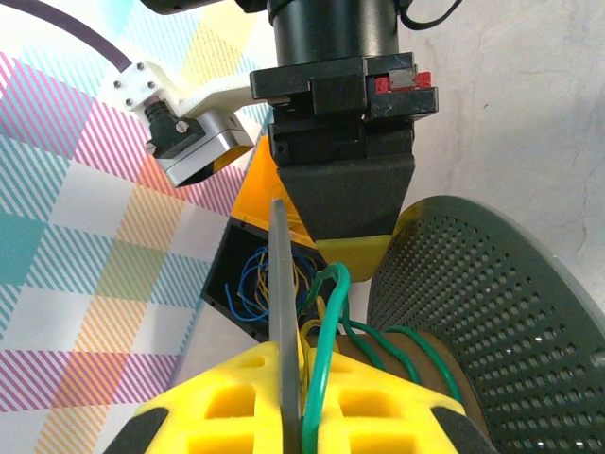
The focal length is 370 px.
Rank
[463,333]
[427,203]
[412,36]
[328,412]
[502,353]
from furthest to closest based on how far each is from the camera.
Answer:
1. [412,36]
2. [427,203]
3. [463,333]
4. [502,353]
5. [328,412]

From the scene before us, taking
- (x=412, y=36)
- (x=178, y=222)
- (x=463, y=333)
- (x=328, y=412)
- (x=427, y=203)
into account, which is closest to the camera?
(x=328, y=412)

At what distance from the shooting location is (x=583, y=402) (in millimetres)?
79

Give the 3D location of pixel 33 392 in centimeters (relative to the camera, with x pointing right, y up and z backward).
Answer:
(-37.2, -23.2, -51.8)

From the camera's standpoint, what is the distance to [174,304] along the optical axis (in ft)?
2.087

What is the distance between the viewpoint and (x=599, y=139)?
32.6cm

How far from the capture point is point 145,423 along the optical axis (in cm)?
5.9

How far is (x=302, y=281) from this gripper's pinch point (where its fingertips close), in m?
0.385

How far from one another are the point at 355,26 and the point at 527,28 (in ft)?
1.188

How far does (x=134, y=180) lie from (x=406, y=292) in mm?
482

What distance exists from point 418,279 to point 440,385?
0.169 ft

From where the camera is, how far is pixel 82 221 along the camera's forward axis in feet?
1.676

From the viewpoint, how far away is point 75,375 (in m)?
0.550

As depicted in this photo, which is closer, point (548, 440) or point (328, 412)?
point (328, 412)

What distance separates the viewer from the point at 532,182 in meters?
0.352

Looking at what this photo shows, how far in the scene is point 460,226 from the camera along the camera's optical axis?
13.5 centimetres

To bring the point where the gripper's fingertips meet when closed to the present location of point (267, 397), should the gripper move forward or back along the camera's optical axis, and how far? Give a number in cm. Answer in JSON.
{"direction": "back", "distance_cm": 2.6}

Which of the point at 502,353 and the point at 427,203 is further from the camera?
the point at 427,203

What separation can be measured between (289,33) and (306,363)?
0.135 m

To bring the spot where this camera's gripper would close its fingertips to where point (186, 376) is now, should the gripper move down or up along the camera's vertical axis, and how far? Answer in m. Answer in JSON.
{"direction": "down", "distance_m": 0.212}

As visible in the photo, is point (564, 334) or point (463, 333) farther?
point (463, 333)

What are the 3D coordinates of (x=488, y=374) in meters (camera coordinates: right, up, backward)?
(0.059, -0.045, -0.114)

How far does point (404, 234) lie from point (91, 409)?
614mm

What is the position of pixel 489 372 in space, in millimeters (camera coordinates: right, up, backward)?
(59, -45, -114)

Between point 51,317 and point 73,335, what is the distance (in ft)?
0.142

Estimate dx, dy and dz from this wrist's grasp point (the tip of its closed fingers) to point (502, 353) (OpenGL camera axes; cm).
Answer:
(5.9, -0.1, -1.4)

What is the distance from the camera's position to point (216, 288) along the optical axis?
514 mm
